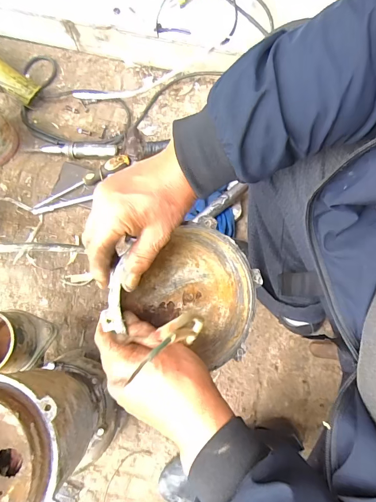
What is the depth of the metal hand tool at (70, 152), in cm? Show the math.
Edges: (24, 150), (118, 150)
Physical span across the line of sight ≈ 21.8 cm
Span in the image = 118 - 24 = 94 px
Focal length ≈ 330 px
Distance = focal length × physical span / span in the image = 330 × 21.8 / 94 = 76.5 cm
